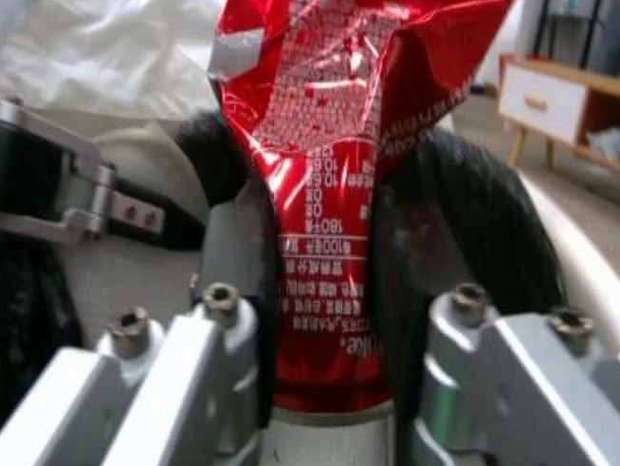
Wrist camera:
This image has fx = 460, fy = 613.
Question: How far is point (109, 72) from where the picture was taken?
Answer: 0.546 m

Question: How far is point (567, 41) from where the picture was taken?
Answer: 3.971 m

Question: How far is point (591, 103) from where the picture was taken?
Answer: 1.927 m

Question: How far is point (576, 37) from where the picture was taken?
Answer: 3.977 m

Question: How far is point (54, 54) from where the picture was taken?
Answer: 0.523 m

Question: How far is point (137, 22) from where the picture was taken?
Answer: 0.547 m

